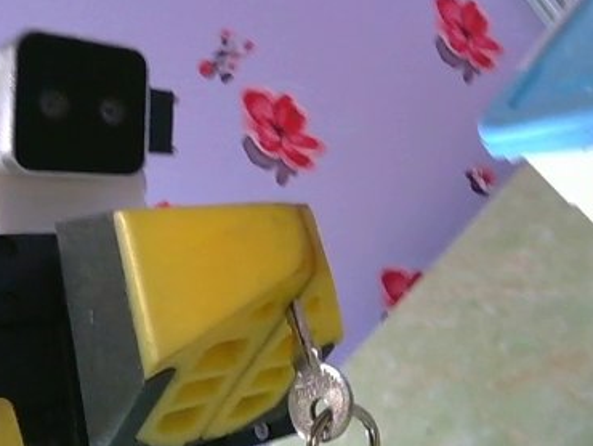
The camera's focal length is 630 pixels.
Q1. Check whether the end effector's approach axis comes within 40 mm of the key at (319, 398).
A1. yes

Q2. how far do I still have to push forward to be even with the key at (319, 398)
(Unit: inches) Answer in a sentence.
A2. Moving straight along its axis, the tool tip reaches the level of the key at (319, 398) after 0.8 in.

